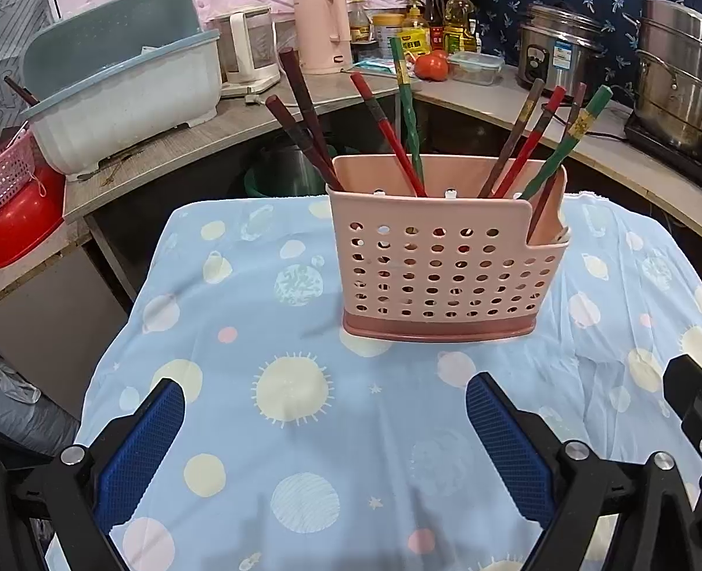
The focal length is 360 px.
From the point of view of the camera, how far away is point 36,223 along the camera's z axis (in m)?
0.507

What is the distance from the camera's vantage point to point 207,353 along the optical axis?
1.033ft

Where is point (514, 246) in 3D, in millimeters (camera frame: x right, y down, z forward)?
(118, -27, 238)

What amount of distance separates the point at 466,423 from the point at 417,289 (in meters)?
0.114

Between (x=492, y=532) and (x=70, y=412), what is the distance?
3.185ft

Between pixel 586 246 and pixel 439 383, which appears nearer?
pixel 439 383

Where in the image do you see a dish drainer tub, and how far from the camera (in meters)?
[119,83], 0.445 meters

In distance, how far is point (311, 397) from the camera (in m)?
0.284

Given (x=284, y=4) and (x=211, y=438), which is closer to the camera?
(x=211, y=438)

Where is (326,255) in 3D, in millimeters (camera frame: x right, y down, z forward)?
(-28, -33, 396)

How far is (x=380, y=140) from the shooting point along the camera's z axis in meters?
0.922

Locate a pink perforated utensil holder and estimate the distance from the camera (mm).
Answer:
[444,269], 258 mm

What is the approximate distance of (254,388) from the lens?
289mm

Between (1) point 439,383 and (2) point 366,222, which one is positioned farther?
(1) point 439,383

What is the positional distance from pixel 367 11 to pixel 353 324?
114.3 centimetres

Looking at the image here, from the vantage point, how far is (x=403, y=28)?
0.869 meters

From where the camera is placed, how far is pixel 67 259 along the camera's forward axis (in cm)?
50.5

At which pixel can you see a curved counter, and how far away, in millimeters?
[608, 151], 546 millimeters

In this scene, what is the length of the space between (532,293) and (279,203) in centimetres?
33.4

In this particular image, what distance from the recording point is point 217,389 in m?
0.288

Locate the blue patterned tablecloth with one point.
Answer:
[310, 449]
